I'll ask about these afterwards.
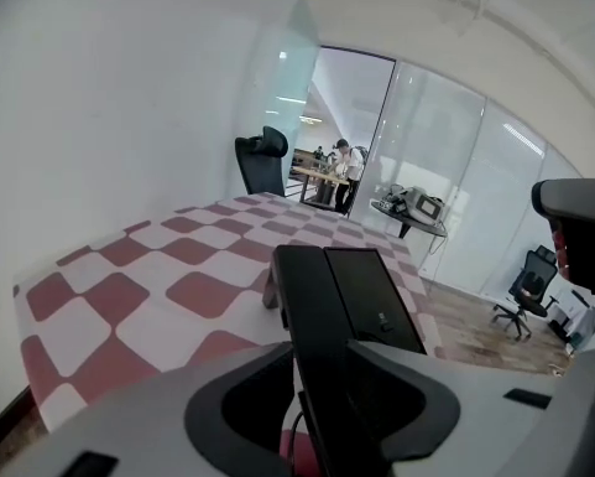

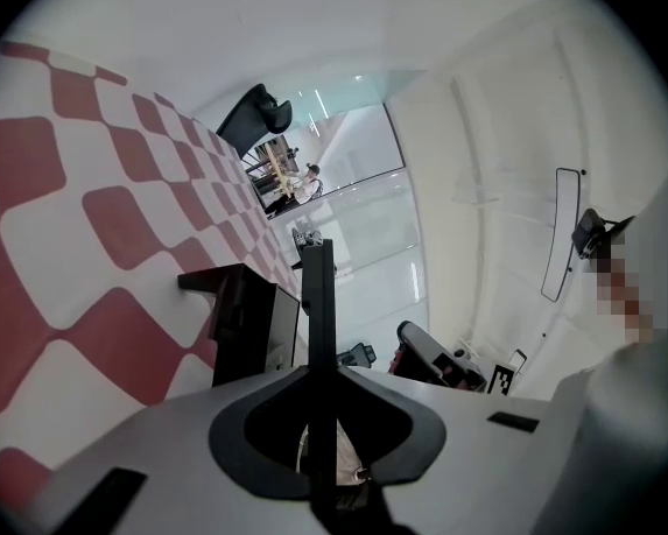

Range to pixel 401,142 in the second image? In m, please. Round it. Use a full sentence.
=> The estimated depth of pixel 401,142 in the second image from the camera is 1.9 m.
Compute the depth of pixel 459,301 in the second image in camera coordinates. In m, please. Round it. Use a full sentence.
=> The depth of pixel 459,301 in the second image is 3.0 m.
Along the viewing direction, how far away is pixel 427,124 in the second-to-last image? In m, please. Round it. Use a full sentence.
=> Measured from the camera, pixel 427,124 in the second-to-last image is 1.6 m away.
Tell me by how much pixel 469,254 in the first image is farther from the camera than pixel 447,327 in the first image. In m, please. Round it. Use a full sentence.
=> From the viewpoint, pixel 469,254 in the first image is farther than pixel 447,327 in the first image by approximately 0.4 m.
